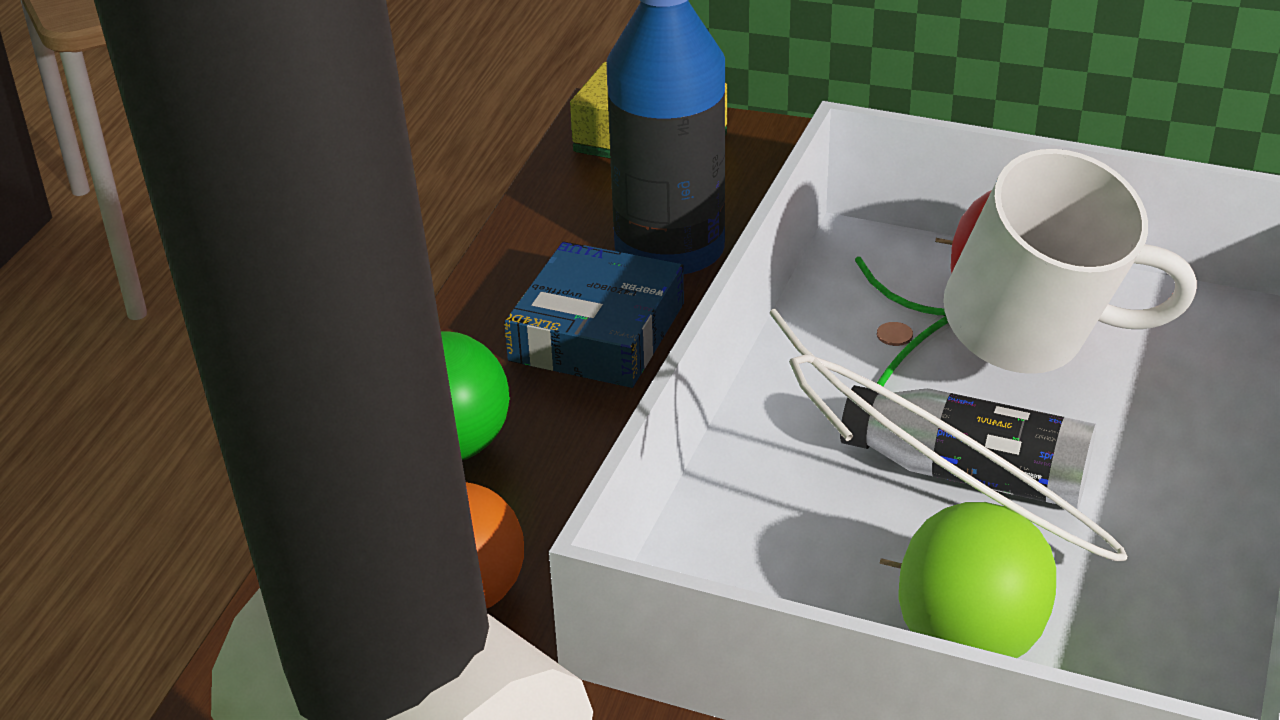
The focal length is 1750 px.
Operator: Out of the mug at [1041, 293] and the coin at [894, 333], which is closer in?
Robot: The mug, by the look of it.
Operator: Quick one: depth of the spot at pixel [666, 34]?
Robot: Looks like 94.2 centimeters.
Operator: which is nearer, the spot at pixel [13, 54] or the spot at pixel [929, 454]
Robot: The spot at pixel [929, 454].
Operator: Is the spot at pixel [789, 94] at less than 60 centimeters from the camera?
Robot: Nope
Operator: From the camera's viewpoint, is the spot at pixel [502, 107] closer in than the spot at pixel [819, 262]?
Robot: Nope
